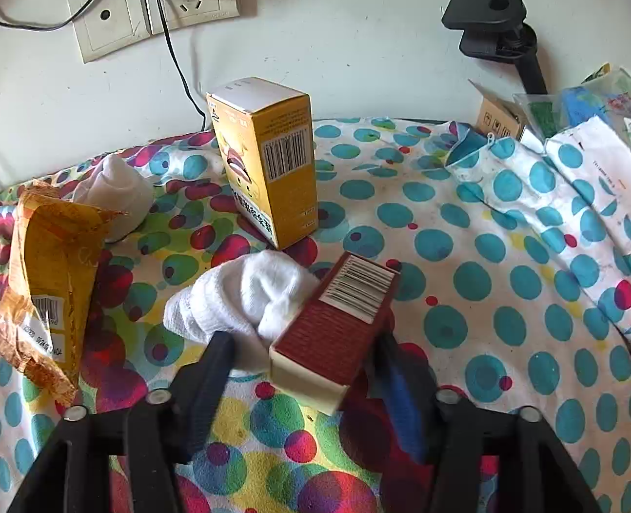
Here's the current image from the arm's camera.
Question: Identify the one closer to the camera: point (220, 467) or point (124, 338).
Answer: Point (220, 467), it seems.

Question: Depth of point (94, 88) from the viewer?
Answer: It's about 21.6 centimetres away.

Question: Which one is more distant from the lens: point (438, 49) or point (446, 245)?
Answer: Point (438, 49) is the more distant one.

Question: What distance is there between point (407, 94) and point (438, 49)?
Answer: Close to 6.2 centimetres.

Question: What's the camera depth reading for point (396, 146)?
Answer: I'd say 24.3 centimetres.

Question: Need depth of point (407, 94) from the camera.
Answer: Maybe 27.3 centimetres.

